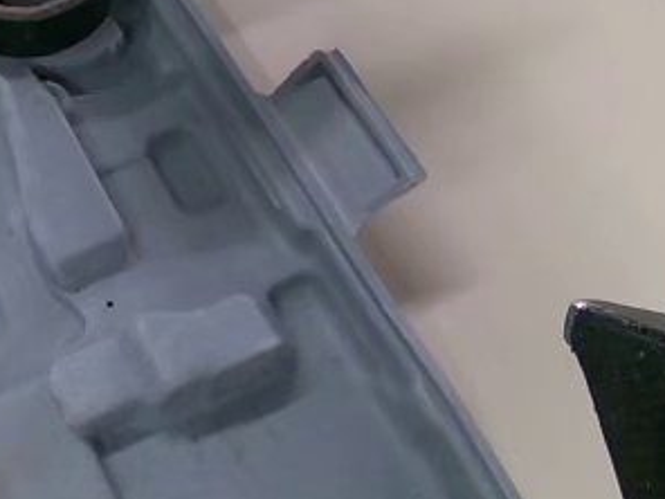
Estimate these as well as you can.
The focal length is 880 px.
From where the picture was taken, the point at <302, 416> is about 193 mm away.
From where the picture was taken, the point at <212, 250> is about 206 mm away.
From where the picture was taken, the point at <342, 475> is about 189 mm away.
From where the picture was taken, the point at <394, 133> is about 201 mm away.
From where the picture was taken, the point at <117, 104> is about 219 mm away.
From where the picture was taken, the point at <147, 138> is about 217 mm away.
